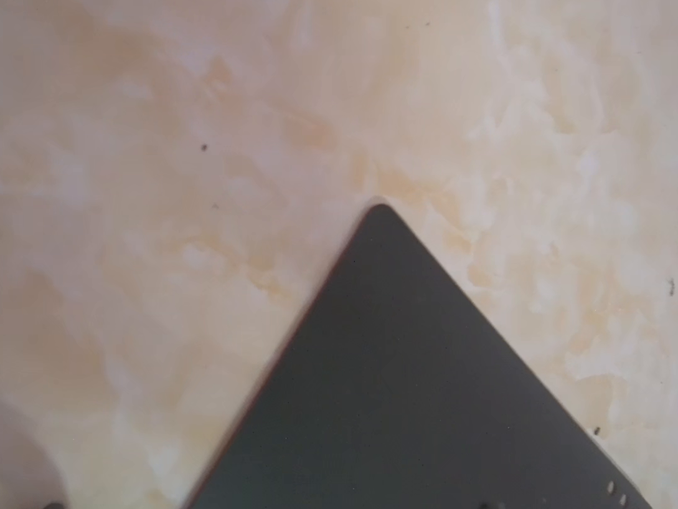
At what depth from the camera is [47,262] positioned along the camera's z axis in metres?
0.079

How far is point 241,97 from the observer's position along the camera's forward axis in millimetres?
105

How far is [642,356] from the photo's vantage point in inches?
9.28

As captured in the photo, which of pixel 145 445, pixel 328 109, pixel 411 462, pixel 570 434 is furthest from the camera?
pixel 570 434

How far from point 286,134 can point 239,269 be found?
0.118 ft

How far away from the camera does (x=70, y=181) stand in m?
0.082

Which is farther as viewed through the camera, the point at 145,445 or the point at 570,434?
the point at 570,434

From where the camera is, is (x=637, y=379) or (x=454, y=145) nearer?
(x=454, y=145)

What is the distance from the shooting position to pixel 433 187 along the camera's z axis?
0.478ft

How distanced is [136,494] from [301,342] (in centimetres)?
5.5

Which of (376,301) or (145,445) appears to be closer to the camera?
(145,445)

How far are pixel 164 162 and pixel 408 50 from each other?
83 millimetres

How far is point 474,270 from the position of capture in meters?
0.160

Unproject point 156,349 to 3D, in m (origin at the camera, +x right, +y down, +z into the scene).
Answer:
(-0.044, 0.021, 0.093)

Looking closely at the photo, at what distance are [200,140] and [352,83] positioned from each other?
0.049 meters

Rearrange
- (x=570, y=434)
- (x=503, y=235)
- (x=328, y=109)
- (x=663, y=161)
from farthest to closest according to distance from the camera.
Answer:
(x=663, y=161)
(x=570, y=434)
(x=503, y=235)
(x=328, y=109)

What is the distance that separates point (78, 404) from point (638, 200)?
0.801 feet

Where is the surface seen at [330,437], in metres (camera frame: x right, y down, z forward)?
(-0.003, 0.051, 0.123)

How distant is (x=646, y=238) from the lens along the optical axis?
23.0 cm

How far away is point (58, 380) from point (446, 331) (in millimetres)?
119

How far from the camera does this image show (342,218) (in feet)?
0.409

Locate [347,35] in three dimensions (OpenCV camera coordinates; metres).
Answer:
(0.001, -0.057, 0.124)

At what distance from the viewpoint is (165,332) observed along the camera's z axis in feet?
0.309
